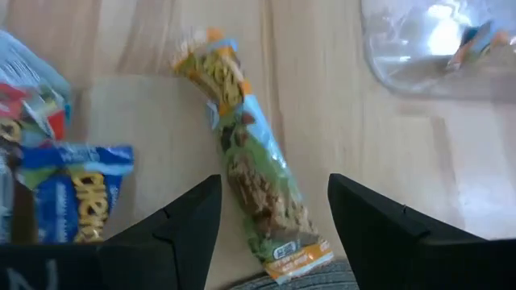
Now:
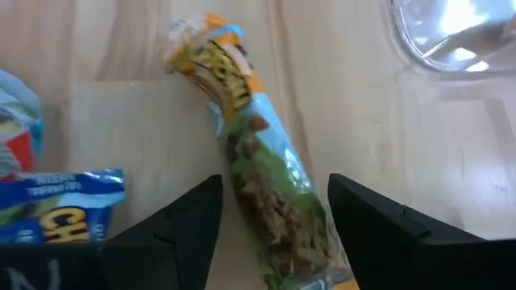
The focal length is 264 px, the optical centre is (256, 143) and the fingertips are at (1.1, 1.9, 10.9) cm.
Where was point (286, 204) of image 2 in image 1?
[267, 183]
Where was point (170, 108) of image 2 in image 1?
[174, 102]
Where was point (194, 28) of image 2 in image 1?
[199, 41]
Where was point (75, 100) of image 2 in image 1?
[95, 87]
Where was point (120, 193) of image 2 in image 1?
[130, 166]
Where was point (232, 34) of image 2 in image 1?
[229, 47]
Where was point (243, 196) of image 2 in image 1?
[234, 175]
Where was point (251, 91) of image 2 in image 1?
[243, 94]
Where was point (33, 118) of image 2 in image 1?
[64, 98]
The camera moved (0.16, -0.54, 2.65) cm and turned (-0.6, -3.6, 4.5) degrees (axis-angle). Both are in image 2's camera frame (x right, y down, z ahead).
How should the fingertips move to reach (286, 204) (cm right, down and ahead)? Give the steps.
In image 1: (267, 183)
Lens distortion: small
Without the rotation = (267, 183) rotated by (0.6, 3.6, -4.5) degrees = (287, 179)
Disparity in y = 179 - 204 = -25 px
Pixels from centre = 179 - 143 = 36 px
Depth = (focal length × move down - pixels from centre × move ahead) / disparity = (264 × (-0.54) - 36 × 2.65) / (-25) = (-142.56 - 95.4) / (-25) = -237.96 / (-25) = 9.5 cm
Right of the camera = (x - centre x) × depth / focal length = (286 - 256) × 9.5 / 264 = 1.1 cm
Down from the camera = (y - centre y) × depth / focal length = (204 - 143) × 9.5 / 264 = 2.2 cm
Offset = (right, down, depth) - fingertips = (1.1, 2.2, 9.5) - (1.1, 1.9, 10.9) = (0.0, 0.3, -1.4) cm
If I closed now, would that point be between the fingertips? yes
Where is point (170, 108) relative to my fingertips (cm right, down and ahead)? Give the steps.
In image 1: (174, 102)
Lens distortion: small
Without the rotation = (174, 102) rotated by (0.6, 3.6, -4.5) degrees = (189, 106)
Disparity in x = 189 - 170 = 19 px
Pixels from centre = 189 - 256 = -67 px
Depth = (focal length × move right - pixels from centre × move ahead) / disparity = (264 × 0.16 - (-67) × 2.65) / 19 = (42.24 - (-177.55)) / 19 = 219.79 / 19 = 11.6 cm
Right of the camera = (x - centre x) × depth / focal length = (170 - 256) × 11.6 / 264 = -3.8 cm
Down from the camera = (y - centre y) × depth / focal length = (108 - 143) × 11.6 / 264 = -1.5 cm
Offset = (right, down, depth) - fingertips = (-3.8, -1.5, 11.6) - (1.1, 1.9, 10.9) = (-4.9, -3.4, 0.7) cm
If I closed now, would that point be between the fingertips? no
